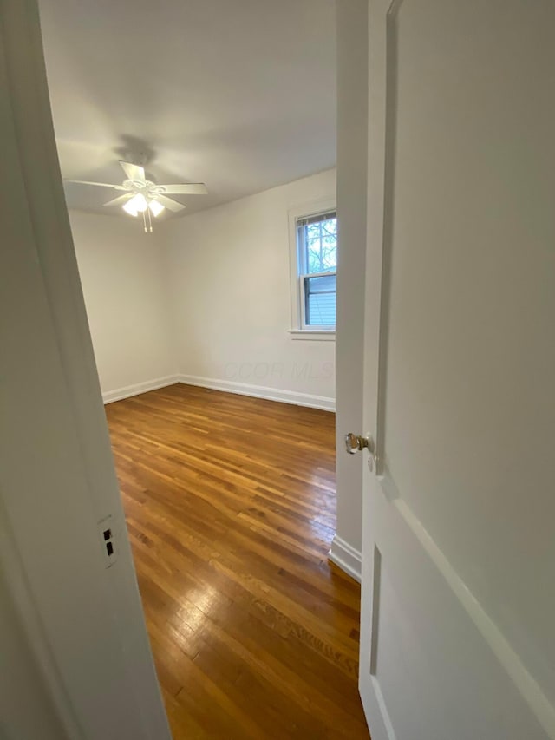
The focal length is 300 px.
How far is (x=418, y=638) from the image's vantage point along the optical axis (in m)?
0.59

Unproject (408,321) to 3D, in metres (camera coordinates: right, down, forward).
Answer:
(0.25, -0.09, 0.58)

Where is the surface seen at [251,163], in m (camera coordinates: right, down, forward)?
(-0.24, -1.93, 2.78)

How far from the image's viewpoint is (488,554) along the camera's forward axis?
38cm

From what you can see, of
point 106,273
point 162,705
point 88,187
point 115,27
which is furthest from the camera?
point 106,273

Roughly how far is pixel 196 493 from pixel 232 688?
4.08 feet

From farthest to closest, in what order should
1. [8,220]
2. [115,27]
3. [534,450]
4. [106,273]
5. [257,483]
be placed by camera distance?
[106,273] → [257,483] → [115,27] → [8,220] → [534,450]

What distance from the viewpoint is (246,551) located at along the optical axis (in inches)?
66.5

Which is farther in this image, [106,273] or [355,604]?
[106,273]

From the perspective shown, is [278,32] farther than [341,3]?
Yes

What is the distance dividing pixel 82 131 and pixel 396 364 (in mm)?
2784

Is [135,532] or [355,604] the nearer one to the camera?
[355,604]

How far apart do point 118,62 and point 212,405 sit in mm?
3274

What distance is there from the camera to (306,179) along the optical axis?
3166mm

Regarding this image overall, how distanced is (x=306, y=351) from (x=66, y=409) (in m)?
3.29

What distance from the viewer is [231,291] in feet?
13.6

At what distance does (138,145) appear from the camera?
7.63 feet

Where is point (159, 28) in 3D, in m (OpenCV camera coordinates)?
(-0.55, -1.59, 1.38)

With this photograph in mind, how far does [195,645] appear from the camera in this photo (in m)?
1.24

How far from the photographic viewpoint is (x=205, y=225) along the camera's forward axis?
418 cm

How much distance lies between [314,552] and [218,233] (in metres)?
3.90

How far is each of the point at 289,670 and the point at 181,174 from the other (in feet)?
12.1

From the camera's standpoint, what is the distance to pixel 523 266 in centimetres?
30
